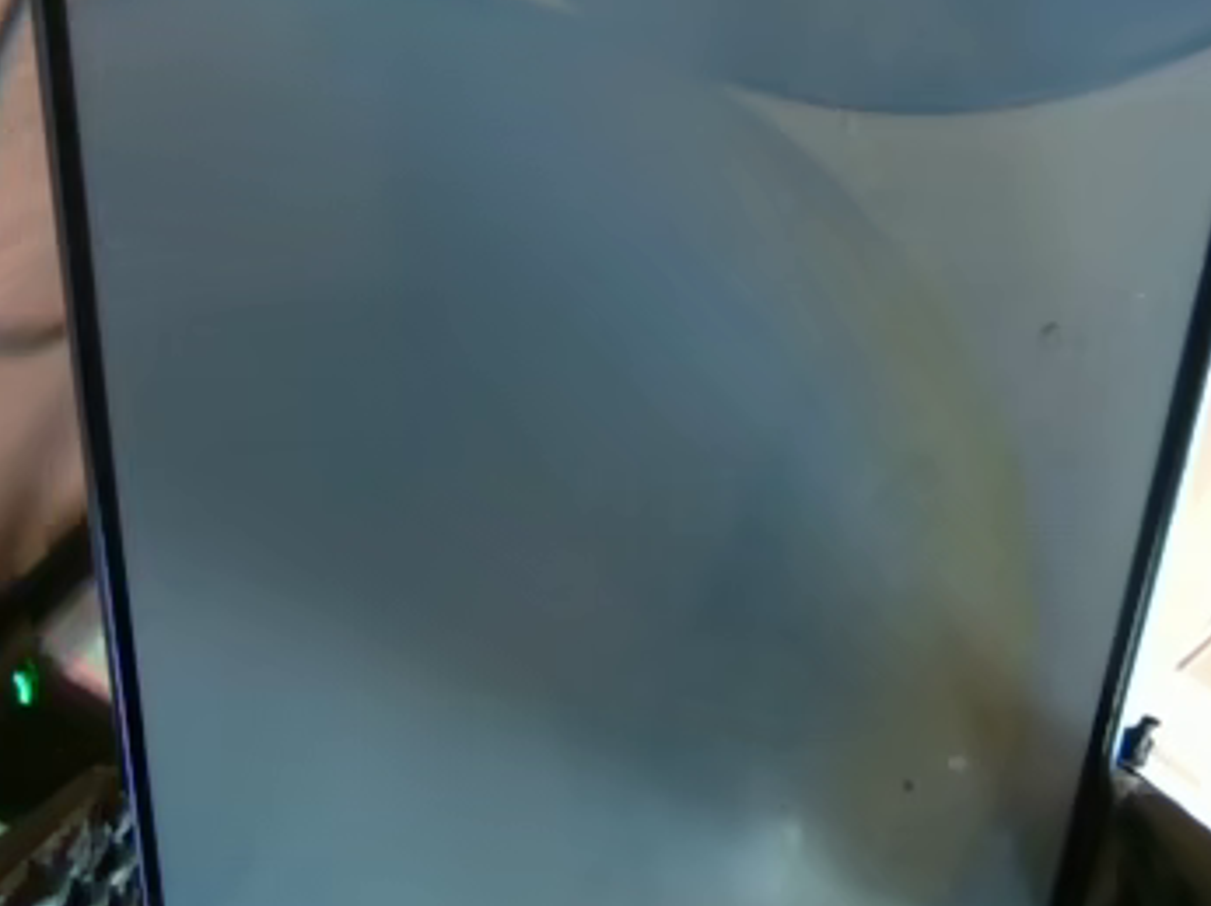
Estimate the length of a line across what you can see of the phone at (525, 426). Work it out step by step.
Physical span ≈ 7.7 cm
Endpoints: (85, 426), (1188, 426)
Apparent span = 1188 - 85 = 1103 px
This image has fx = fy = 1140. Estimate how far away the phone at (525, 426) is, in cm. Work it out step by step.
Depth = focal length × physical span / apparent span = 1140 × 7.7 / 1103 = 8.0 cm
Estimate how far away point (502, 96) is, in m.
0.073
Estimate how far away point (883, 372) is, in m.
0.078
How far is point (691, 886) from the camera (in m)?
0.094
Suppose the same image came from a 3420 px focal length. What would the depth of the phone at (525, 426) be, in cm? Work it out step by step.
Depth = focal length × physical span / apparent span = 3420 × 7.7 / 1103 = 23.9 cm
